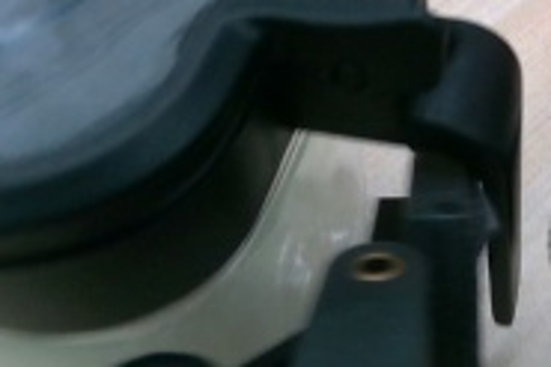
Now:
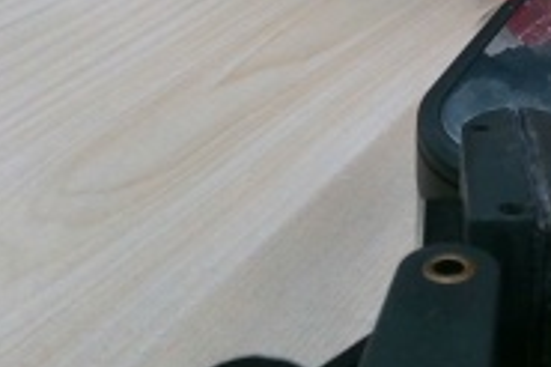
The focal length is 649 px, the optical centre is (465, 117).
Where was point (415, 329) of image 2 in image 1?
on the gripper
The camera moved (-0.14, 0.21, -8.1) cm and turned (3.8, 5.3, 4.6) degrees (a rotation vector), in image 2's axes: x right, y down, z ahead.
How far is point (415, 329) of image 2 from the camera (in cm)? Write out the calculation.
In image 1: it moves with the camera, so can't triangulate
Estimated depth ≈ 6.2 cm
